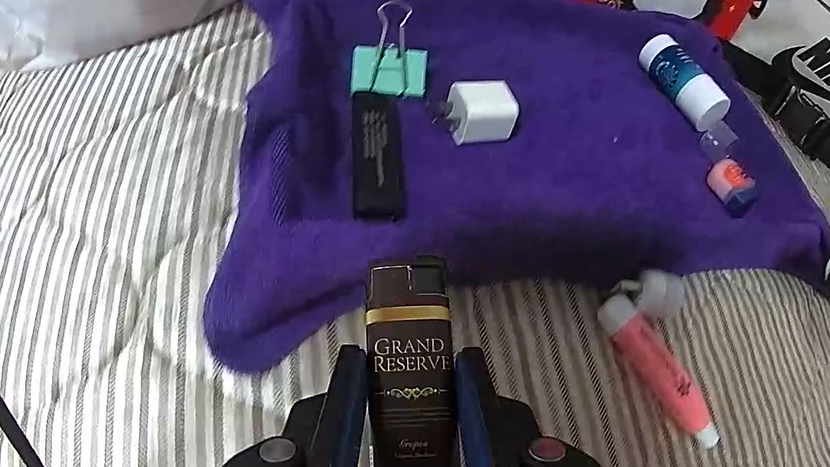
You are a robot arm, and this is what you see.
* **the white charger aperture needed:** 0.038 m
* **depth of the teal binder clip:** 0.252 m
